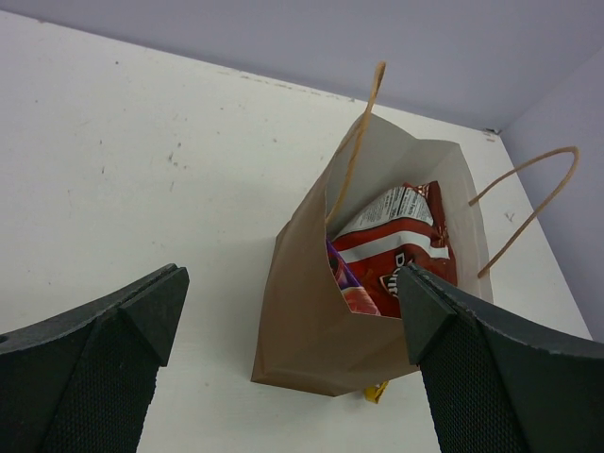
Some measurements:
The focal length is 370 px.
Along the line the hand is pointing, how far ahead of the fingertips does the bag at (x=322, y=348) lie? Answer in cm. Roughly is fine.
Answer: roughly 5 cm
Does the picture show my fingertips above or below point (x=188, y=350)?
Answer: above
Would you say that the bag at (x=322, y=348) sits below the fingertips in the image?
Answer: yes
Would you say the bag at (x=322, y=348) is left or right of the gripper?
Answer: right
